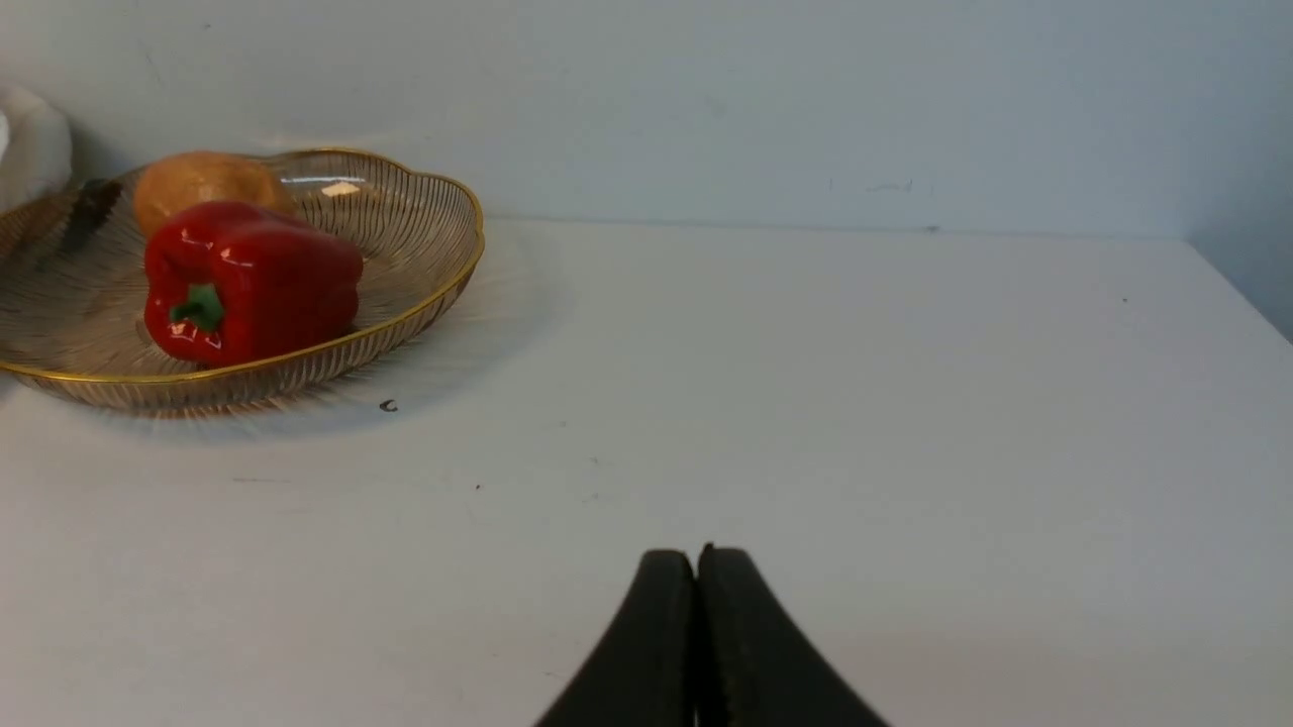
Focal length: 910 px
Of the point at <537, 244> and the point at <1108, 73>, the point at <537, 244> is lower.
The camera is 9 in above the table.
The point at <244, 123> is 2 in above the table.
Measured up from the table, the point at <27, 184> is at 2 in.
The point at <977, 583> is 0 in above the table.
